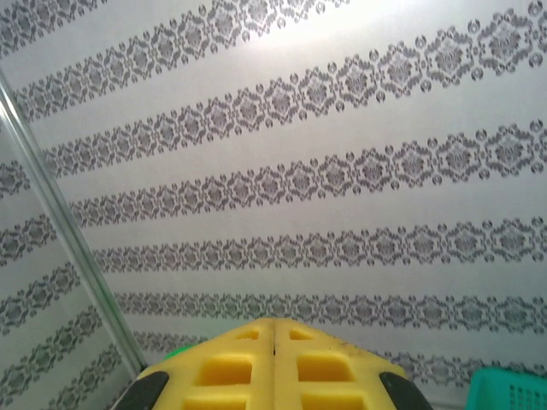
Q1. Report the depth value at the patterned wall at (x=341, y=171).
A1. It's roughly 21.3 in from the lens.

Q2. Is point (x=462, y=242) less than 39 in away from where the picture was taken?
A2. Yes.

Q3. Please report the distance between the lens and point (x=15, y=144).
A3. 29.7 in.

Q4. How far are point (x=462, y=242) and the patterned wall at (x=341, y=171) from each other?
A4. Close to 8.5 in.

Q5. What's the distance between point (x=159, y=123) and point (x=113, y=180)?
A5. My estimate is 7.9 in.

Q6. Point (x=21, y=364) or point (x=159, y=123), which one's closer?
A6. Point (x=159, y=123).

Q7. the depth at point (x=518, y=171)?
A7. Close to 17.5 in.

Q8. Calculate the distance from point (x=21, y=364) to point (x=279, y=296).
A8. Close to 23.3 in.

